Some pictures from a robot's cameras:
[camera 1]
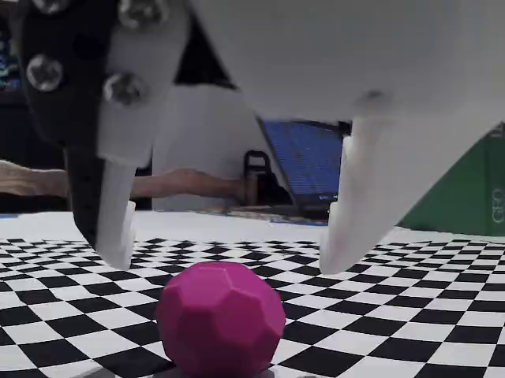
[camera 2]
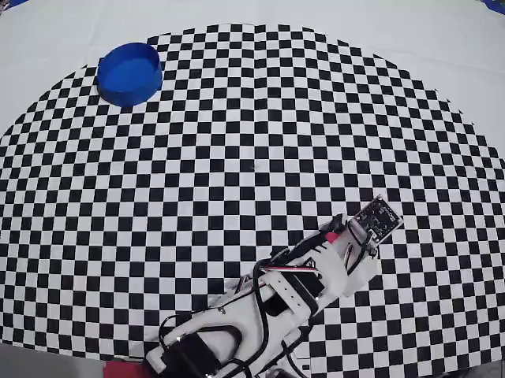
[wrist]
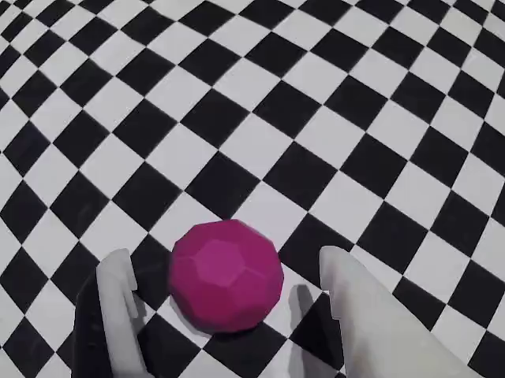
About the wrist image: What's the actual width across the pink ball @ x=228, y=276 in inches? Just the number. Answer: 1.3
